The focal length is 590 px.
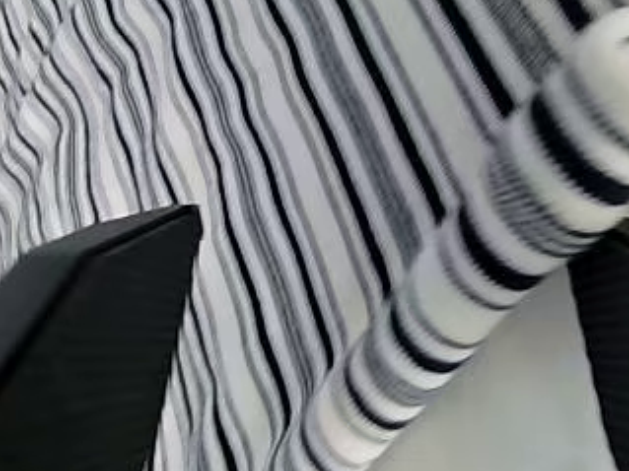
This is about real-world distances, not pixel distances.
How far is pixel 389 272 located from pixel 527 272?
1.62 inches

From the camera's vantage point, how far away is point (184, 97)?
6.64 inches

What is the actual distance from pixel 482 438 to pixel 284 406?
5.2 centimetres

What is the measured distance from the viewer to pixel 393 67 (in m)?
0.111

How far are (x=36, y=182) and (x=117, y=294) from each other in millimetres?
174

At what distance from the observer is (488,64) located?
3.75 inches

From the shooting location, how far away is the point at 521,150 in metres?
0.074

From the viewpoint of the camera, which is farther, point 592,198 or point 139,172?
point 139,172

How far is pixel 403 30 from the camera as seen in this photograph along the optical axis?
109 millimetres

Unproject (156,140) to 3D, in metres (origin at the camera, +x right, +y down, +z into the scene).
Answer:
(-0.045, -0.028, 0.180)

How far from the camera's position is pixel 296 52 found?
13.3cm

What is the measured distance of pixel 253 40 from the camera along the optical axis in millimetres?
144

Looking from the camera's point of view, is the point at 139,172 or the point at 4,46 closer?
the point at 139,172

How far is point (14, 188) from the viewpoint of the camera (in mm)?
241

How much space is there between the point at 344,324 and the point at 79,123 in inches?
5.44

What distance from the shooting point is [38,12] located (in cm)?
24.7

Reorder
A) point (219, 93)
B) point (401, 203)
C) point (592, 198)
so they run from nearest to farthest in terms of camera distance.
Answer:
point (592, 198)
point (401, 203)
point (219, 93)

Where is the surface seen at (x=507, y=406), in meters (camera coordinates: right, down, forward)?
(0.032, 0.029, 0.098)

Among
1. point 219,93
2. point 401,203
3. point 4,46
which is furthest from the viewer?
point 4,46

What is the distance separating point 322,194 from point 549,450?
0.066 m

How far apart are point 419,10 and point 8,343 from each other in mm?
82

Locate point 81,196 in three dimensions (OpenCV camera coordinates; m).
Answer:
(-0.075, -0.013, 0.207)

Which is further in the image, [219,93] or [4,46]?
[4,46]
